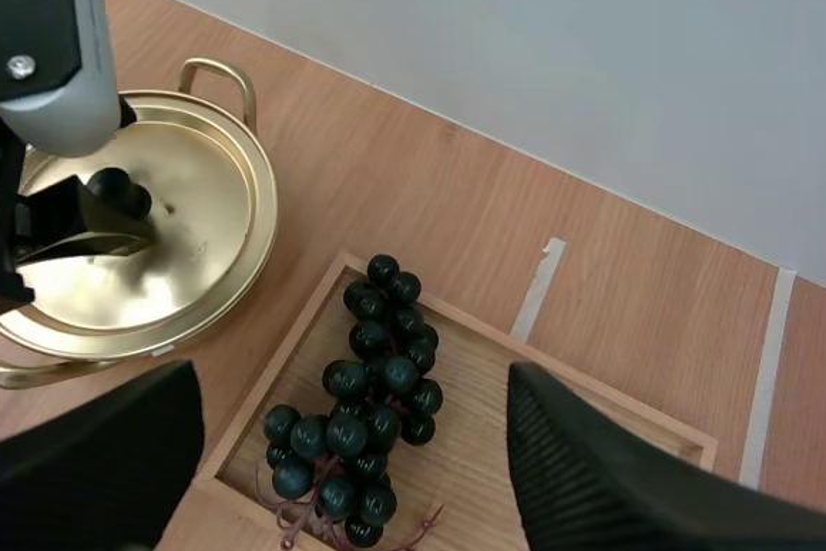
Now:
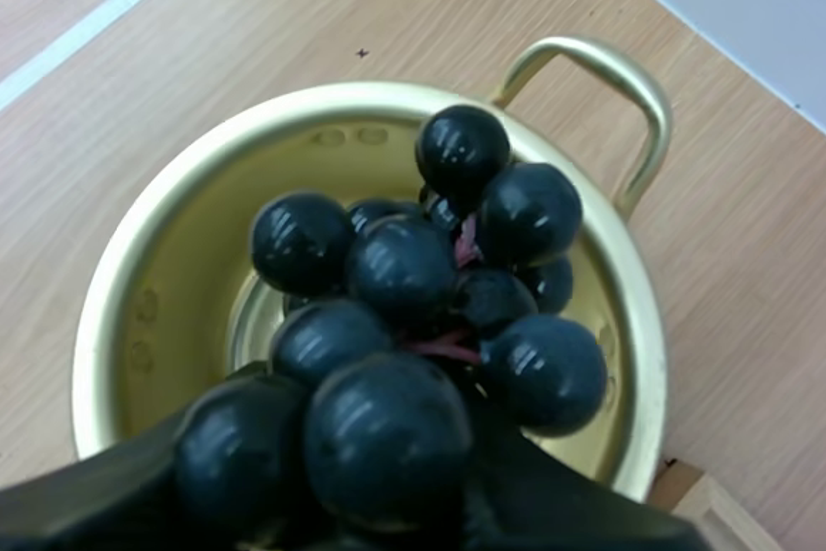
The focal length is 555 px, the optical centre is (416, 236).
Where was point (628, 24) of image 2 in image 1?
[276, 64]
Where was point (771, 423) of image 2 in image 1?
[387, 232]
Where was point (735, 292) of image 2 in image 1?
[357, 177]
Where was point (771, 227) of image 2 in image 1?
[369, 142]
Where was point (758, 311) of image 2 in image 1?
[370, 183]
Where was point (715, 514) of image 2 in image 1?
[349, 267]
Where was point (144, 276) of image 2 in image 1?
hidden
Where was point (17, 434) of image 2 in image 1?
out of view
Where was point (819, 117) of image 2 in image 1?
[382, 86]
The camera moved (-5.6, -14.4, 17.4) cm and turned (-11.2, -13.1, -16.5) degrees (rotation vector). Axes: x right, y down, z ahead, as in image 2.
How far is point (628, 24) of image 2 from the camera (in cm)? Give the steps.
Match in image 1: (276, 64)
Lens distortion: small
With the camera's turn undone = (276, 64) rotated by (11.2, 13.1, 16.5) degrees = (472, -75)
Parallax in x = 472 - 628 = -156 px
Pixels from centre = 472 - 416 = 56 px
Depth = (focal length * move right - pixels from centre * move ahead) / parallax = (555 * (-5.6) - 56 * 17.4) / (-156) = (-3108 - 974.4) / (-156) = -4082.4 / (-156) = 26.2 cm
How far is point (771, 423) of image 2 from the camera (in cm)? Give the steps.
Match in image 1: (387, 232)
Lens distortion: small
With the camera's turn undone = (387, 232) rotated by (11.2, 13.1, 16.5) degrees = (533, 132)
Parallax in y = 132 - 423 = -291 px
Pixels from centre = 132 - 236 = -104 px
Depth = (focal length * move down - pixels from centre * move ahead) / parallax = (555 * (-14.4) - (-104) * 17.4) / (-291) = (-7992 - (-1809.6)) / (-291) = -6182.4 / (-291) = 21.2 cm
